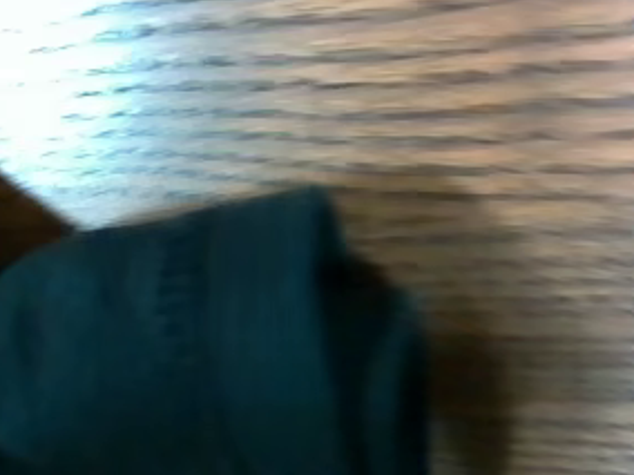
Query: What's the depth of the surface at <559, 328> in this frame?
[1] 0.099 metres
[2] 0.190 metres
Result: 1
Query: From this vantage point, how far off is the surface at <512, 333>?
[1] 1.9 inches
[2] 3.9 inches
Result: 2
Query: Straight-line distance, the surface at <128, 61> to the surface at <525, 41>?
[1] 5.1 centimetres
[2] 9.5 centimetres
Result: 1
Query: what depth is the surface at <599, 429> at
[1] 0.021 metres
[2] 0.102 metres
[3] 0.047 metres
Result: 2
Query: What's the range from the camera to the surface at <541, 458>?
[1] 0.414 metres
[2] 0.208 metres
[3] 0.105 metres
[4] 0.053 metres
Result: 3
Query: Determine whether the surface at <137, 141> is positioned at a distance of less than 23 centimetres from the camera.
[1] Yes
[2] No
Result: 1
